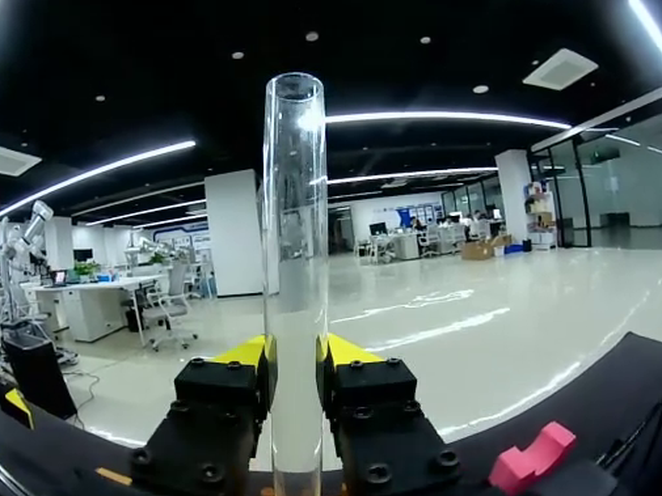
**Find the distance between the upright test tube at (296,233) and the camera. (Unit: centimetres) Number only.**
9.1

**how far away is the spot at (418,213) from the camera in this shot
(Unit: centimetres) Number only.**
589.0

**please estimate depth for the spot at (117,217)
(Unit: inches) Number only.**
187.6

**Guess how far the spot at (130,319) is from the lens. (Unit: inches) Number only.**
112.5

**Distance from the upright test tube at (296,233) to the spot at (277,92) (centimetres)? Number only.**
5.4

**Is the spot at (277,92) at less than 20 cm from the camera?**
Yes.

